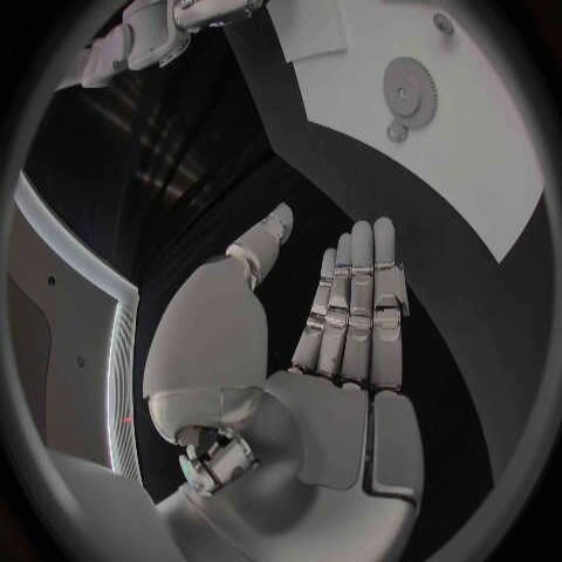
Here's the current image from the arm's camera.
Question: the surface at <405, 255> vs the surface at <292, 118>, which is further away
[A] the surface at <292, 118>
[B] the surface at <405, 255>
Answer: [A]

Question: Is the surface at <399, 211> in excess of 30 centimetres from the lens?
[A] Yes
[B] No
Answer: [B]

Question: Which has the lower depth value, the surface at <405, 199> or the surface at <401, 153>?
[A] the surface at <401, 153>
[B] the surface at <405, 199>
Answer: [A]

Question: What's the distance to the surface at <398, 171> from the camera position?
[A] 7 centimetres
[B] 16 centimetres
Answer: [B]

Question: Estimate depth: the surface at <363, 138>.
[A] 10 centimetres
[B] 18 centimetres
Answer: [B]

